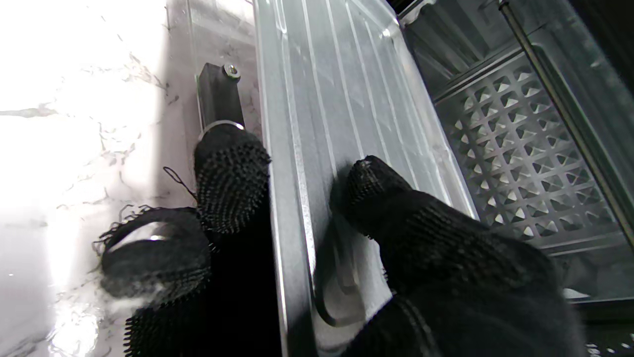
how far the surface at <66, 251> from the surface at <467, 17>
Use cm.
33cm
Looking at this photo, would you say the surface at <480, 199> is nearer to the camera than the surface at <67, 269>?
no
Not the pixel distance, the real one: how far is the surface at <490, 166> from the surface at <103, 50>? Use cm.
38cm
Estimate how far from the lens the surface at <467, 17> is. Use cm.
24cm
Next: the surface at <490, 166> or the surface at <66, 251>, which is closer to the camera?
the surface at <66, 251>
Please give distance of the surface at <67, 269> from the surface at <146, 106>. Use cm.
9cm
So how far away from us is the surface at <103, 50> in this picture? Use cm.
15cm
Give me the range from the camera to the surface at <146, 106>. Use cm.
15cm
